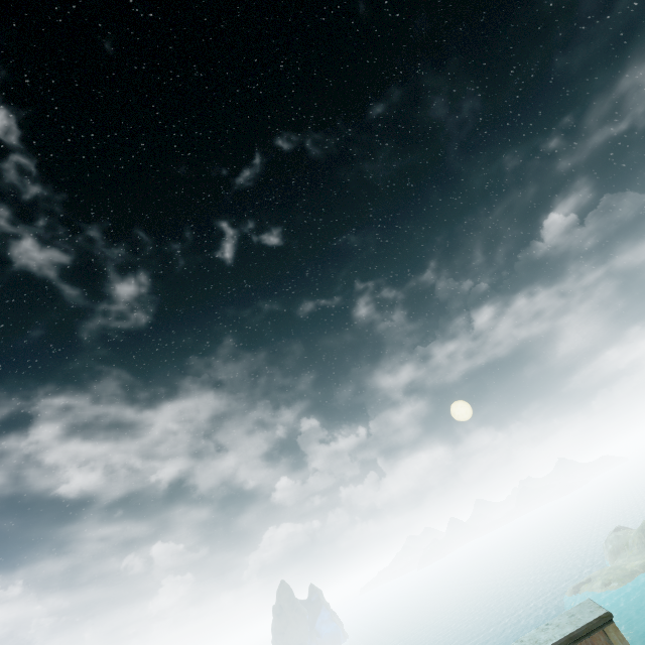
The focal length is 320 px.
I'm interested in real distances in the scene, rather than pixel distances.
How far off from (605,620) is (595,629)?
228 mm

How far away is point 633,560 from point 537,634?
104251 millimetres

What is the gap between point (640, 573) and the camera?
64.9 meters

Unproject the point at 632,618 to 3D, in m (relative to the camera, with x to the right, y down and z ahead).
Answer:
(54.41, 51.94, 56.62)

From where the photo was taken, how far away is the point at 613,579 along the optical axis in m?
66.5

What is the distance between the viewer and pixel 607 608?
60.7 meters

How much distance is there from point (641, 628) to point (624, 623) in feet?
15.3

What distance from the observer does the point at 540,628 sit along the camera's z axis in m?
5.83

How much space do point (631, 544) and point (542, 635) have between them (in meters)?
110

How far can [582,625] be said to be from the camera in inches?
214

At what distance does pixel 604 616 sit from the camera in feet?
17.8

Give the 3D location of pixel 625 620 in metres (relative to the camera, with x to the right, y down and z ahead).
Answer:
(53.67, 52.78, 57.16)

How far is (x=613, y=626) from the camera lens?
5406 millimetres

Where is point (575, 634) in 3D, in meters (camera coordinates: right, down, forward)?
(4.21, 5.18, 5.35)

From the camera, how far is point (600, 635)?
5.36 m

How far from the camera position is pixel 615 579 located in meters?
66.1
